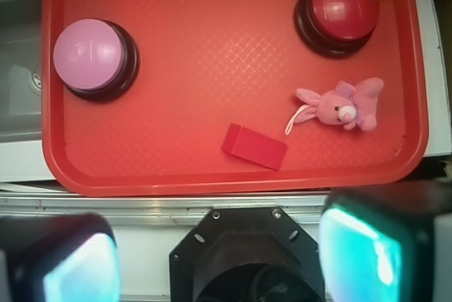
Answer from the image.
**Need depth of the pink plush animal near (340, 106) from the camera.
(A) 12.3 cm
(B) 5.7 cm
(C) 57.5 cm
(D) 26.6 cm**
D

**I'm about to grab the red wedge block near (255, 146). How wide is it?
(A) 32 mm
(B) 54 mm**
A

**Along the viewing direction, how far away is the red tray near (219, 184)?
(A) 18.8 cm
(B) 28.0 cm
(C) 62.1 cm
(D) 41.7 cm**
B

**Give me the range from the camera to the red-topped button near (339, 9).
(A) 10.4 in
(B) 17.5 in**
A

